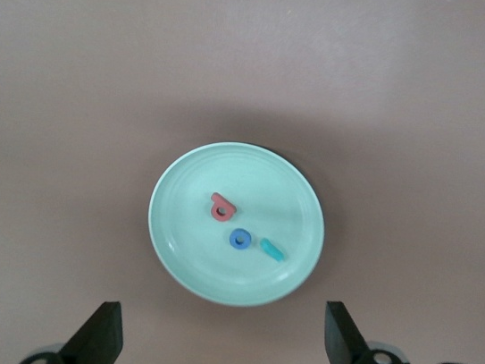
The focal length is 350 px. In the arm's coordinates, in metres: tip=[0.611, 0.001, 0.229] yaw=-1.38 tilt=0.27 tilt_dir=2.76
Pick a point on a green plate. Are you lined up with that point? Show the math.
Green plate: pixel (276, 203)
Where the gripper would land: (268, 168)
Offset right in the picture ~ 0.009 m
Offset up in the picture ~ -0.041 m
Picture right, in the arm's axes = (cos(yaw), sin(yaw)) = (cos(-1.38), sin(-1.38)) = (0.190, -0.982)
Picture up, in the arm's axes = (-sin(yaw), cos(yaw)) = (0.982, 0.190)
Move = offset right * picture right + offset up * picture up = 0.009 * (0.190, -0.982) + (-0.041) * (0.982, 0.190) = (-0.039, -0.017) m
Goal = tip + move = (0.611, 0.001) + (-0.039, -0.017) = (0.572, -0.016) m
Length of the move = sqrt((-0.039)**2 + (-0.017)**2) = 0.043 m
Lined up (within 0.02 m)? 0.043 >= 0.02, so no
